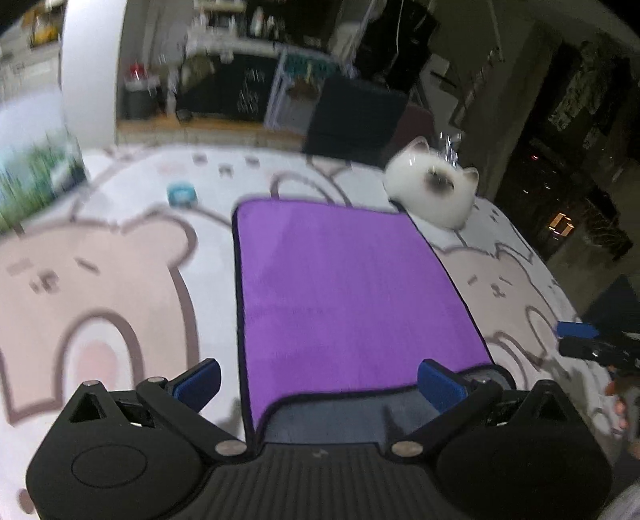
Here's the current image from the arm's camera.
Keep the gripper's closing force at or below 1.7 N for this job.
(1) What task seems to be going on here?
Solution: A gripper seems to be getting ready to handle or fold the cloth on the table.
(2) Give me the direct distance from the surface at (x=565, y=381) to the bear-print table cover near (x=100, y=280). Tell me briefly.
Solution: I get 649 mm.
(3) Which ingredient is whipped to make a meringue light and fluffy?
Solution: Egg whites.
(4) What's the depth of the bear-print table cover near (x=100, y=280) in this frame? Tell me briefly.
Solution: It's 238 mm away.
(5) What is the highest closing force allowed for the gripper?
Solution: The highest closing force allowed is 1.7 N.
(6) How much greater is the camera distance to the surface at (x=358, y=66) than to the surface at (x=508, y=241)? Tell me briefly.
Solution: Roughly 892 mm.
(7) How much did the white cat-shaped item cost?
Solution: Can't tell from the photo.
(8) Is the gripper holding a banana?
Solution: No, there is no banana in the gripper.
